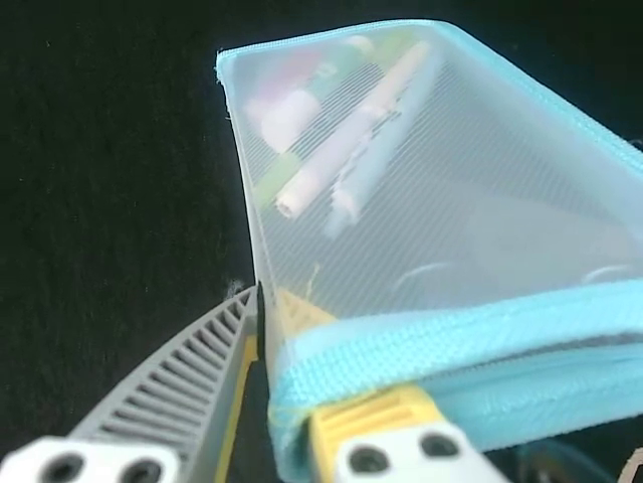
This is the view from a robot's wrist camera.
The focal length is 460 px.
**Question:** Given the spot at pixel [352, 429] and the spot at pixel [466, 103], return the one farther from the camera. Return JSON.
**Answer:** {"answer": "spot at pixel [466, 103]"}

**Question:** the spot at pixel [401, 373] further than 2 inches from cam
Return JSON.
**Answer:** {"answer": true}

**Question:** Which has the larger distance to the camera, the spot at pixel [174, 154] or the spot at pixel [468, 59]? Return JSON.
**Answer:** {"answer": "spot at pixel [174, 154]"}

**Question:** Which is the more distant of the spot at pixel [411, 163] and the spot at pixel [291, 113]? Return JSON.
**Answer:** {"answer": "spot at pixel [291, 113]"}

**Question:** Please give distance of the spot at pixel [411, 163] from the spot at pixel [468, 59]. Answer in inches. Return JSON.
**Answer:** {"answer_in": 2.6}

